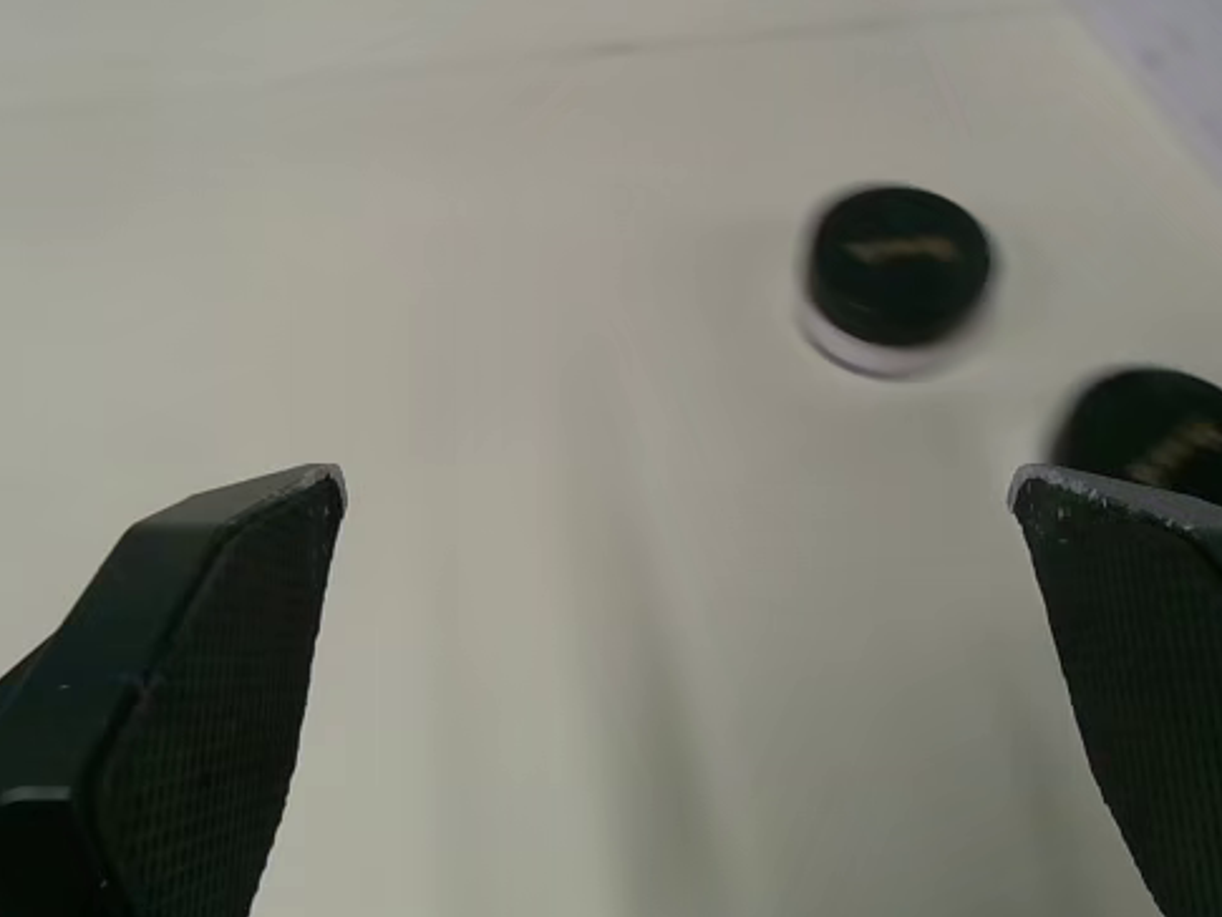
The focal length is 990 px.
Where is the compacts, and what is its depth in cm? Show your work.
Pixel: (895, 273)
Endpoints: (805, 274), (988, 289)
Apparent size = √((988 - 805)² + (289 - 274)²) = 184 px
Real size ≈ 4.8 cm
Depth = focal length × real size / apparent size = 990 × 4.8 / 184 = 25.8 cm
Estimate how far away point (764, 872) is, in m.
0.20
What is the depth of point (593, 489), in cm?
26.0
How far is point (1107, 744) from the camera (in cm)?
8.4
